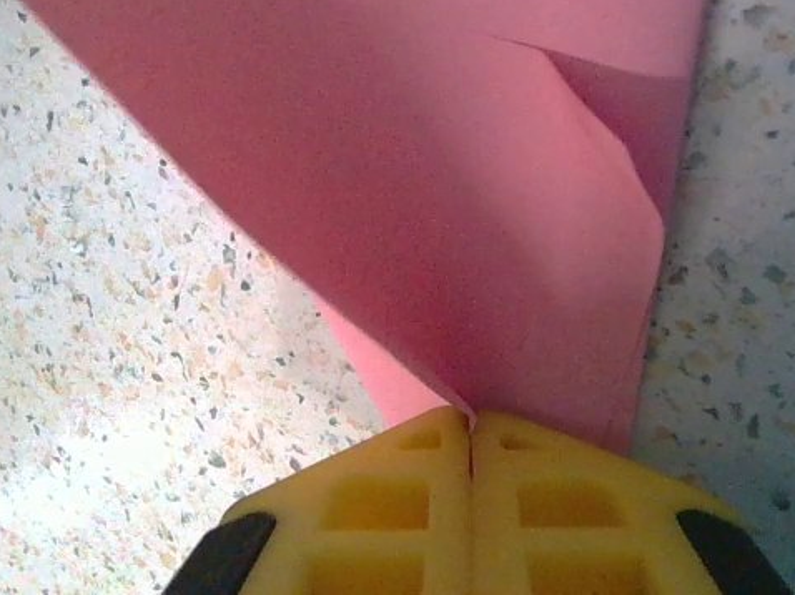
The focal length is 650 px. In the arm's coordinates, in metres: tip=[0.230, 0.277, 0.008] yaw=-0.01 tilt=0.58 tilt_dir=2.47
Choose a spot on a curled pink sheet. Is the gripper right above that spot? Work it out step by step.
Curled pink sheet: pixel (401, 22)
Where the gripper would land: (479, 439)
Gap right in the image ~ -0.009 m
Gap up in the image ~ 0.059 m
Image right, in the arm's axes = (cos(yaw), sin(yaw)) = (cos(-0.01), sin(-0.01)) = (1.000, -0.010)
Image up, in the arm's axes = (-sin(yaw), cos(yaw)) = (0.010, 1.000)
Move = gap right * image right + gap up * image up = -0.009 * (1.000, -0.010) + 0.059 * (0.010, 1.000) = (-0.008, 0.059) m
Target = tip + move = (0.230, 0.277) + (-0.008, 0.059) = (0.222, 0.336) m
Length of the move = sqrt((-0.008)**2 + 0.059**2) = 0.060 m
Lined up (within 0.02 m)? 0.060 >= 0.02, so no
